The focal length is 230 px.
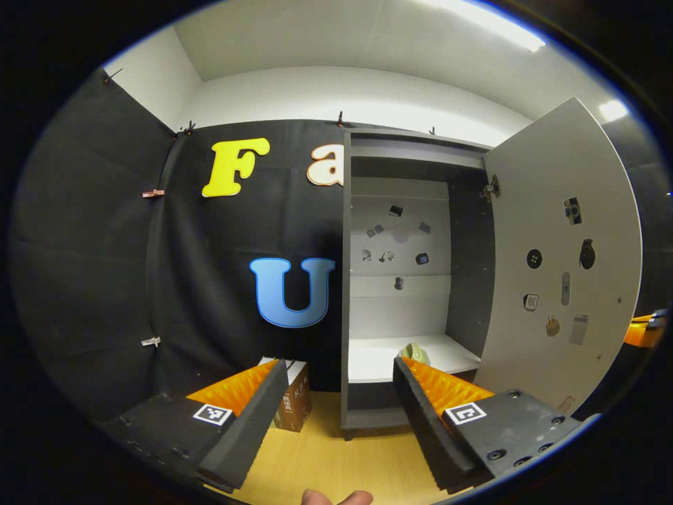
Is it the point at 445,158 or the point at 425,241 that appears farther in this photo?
the point at 425,241

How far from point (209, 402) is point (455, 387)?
12.9 centimetres

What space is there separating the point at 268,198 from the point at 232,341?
0.650 m

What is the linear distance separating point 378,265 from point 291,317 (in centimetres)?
39.0

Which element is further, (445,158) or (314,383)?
(314,383)

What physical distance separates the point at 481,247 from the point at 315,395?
84.5cm

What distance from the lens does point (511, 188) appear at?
355 millimetres

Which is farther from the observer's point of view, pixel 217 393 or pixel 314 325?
pixel 314 325

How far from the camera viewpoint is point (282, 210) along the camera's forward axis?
819 mm

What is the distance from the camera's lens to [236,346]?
0.755 m

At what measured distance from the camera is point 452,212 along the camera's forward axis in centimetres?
69.8

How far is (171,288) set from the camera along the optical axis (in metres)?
0.697

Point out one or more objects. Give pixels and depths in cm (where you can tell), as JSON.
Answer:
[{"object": "wooden table", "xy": [327, 463]}, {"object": "grey cabinet", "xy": [347, 280], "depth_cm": 41.2}]

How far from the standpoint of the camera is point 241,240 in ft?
2.565

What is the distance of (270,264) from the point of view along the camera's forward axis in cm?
79.6

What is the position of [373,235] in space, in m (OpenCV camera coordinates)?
(0.123, -0.065, 0.738)

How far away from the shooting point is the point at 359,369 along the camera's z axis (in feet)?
1.506

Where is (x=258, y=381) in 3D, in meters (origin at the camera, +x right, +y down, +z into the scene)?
(-0.047, 0.088, 0.108)
